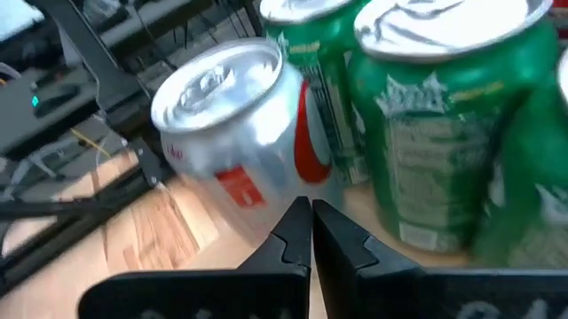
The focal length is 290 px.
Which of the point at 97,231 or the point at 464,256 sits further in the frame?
the point at 97,231

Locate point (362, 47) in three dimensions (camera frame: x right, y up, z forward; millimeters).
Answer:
(24, 36, 93)

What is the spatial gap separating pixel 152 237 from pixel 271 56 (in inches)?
16.26

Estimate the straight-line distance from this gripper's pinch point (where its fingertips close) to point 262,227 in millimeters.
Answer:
27

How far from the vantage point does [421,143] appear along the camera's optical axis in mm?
94

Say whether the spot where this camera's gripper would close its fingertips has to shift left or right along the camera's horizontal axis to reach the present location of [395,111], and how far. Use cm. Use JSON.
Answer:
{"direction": "right", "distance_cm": 2.3}

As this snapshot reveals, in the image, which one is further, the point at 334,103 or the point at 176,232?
the point at 176,232

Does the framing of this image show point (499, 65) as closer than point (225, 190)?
Yes

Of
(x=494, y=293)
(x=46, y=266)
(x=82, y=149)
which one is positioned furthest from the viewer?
(x=82, y=149)

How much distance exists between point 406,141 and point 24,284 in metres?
0.627

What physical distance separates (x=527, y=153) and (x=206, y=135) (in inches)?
3.60

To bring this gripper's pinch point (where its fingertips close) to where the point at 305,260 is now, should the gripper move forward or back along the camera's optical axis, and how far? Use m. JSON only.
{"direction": "back", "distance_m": 0.048}

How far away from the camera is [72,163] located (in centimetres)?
236.9

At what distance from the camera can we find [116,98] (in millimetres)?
415

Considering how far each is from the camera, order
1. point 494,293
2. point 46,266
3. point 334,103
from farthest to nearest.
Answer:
point 46,266
point 334,103
point 494,293

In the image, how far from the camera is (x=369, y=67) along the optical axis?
0.093 m

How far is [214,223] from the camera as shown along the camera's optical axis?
0.415m

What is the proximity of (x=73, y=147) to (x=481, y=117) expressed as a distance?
10.247 feet

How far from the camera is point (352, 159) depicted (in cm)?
17.5

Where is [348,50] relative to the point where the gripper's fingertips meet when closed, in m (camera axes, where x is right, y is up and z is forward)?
(0.015, 0.066, 0.014)

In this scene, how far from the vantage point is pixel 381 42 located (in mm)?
88

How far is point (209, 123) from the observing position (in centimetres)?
9.6

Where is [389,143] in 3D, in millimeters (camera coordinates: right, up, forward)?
(35, 6, 102)

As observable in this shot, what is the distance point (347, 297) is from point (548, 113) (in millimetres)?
64

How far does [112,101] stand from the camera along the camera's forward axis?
0.414 meters

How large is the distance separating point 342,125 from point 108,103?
1.298 ft

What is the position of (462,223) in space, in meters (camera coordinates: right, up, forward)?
(0.076, -0.028, 0.126)
